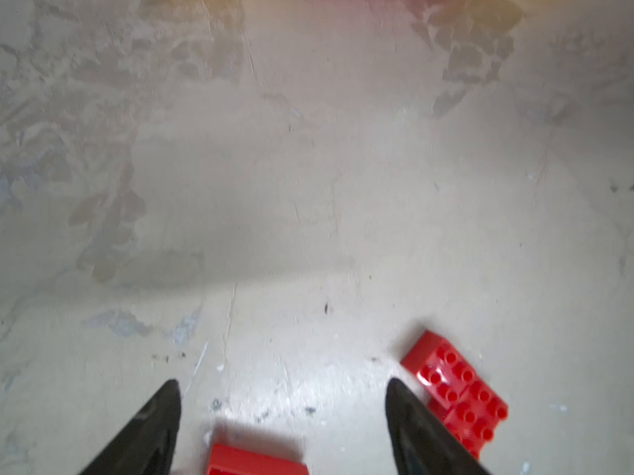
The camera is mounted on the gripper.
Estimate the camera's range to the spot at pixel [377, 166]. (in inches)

8.5 inches

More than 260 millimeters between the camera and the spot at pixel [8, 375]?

Nope

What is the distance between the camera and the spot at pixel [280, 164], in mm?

197 millimeters

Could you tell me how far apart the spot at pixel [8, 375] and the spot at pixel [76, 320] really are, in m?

0.049 meters

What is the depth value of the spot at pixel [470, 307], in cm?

22.8 centimeters

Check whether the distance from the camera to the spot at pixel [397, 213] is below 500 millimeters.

Yep

